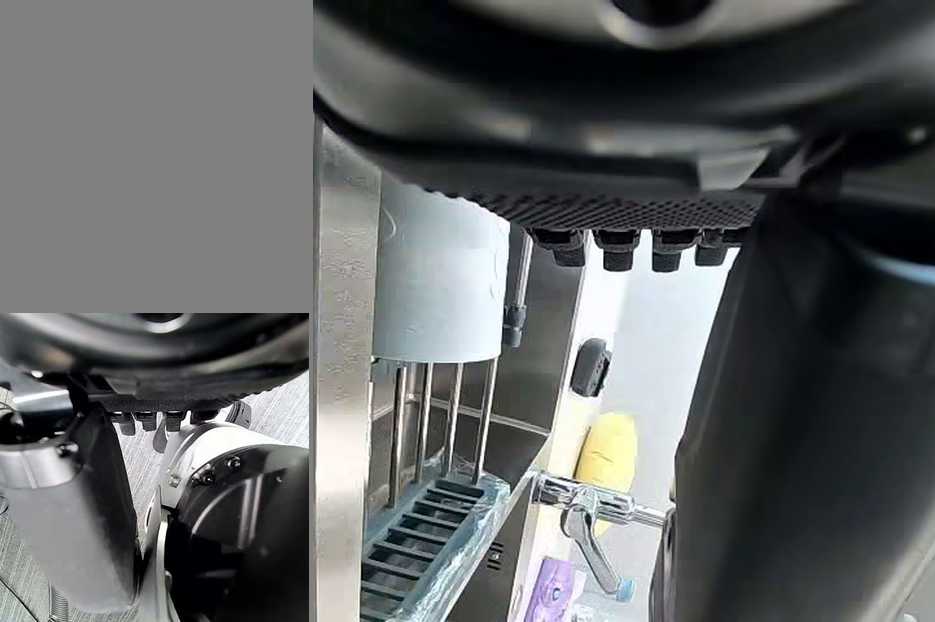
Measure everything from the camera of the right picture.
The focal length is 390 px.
Measured from the camera, the point at (818, 437) is five centimetres away.
The distance from the camera to the point at (666, 41) is four centimetres.
The scene depth at the point at (896, 425) is five centimetres.
The scene depth at the point at (614, 164) is five centimetres.
The depth of the point at (696, 493) is six centimetres.
